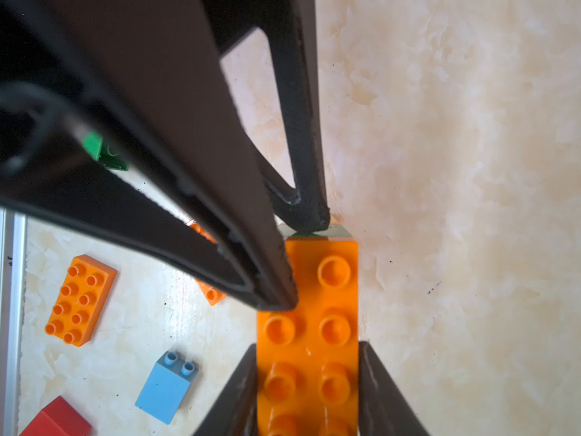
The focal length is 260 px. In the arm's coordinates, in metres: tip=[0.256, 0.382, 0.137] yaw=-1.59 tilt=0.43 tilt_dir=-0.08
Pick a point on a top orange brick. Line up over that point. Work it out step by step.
Top orange brick: at (86, 285)
Going straight down, the gripper lands at: (308, 359)
Gap right in the image ≈ -0.178 m
Gap up in the image ≈ -0.010 m, after correcting for the viewing angle (in raw pixels, the point is above the landing spot)
Image right, in the arm's axes = (cos(yaw), sin(yaw)) = (cos(-1.59), sin(-1.59)) = (-0.019, -1.000)
Image up, in the arm's axes = (-sin(yaw), cos(yaw)) = (1.000, -0.019)
Move = gap right × image right + gap up × image up = -0.178 × (-0.019, -1.000) + (-0.010) × (1.000, -0.019) = (-0.007, 0.178) m
Goal = tip + move = (0.256, 0.382) + (-0.007, 0.178) = (0.249, 0.560) m
Length of the move = √((-0.007)² + 0.178²) = 0.178 m
Lined up before moving (within 0.02 m)? 0.178 ≥ 0.02, so no
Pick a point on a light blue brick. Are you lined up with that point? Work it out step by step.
Light blue brick: at (171, 376)
Going straight down, the gripper lands at: (308, 359)
Gap right in the image ≈ -0.106 m
Gap up in the image ≈ -0.077 m
Image right, in the arm's axes = (cos(yaw), sin(yaw)) = (cos(-1.59), sin(-1.59)) = (-0.019, -1.000)
Image up, in the arm's axes = (-sin(yaw), cos(yaw)) = (1.000, -0.019)
Move = gap right × image right + gap up × image up = -0.106 × (-0.019, -1.000) + (-0.077) × (1.000, -0.019) = (-0.075, 0.107) m
Goal = tip + move = (0.256, 0.382) + (-0.075, 0.107) = (0.181, 0.489) m
Length of the move = √((-0.075)² + 0.107²) = 0.131 m
Lined up (within 0.02 m)? 0.131 ≥ 0.02, so no
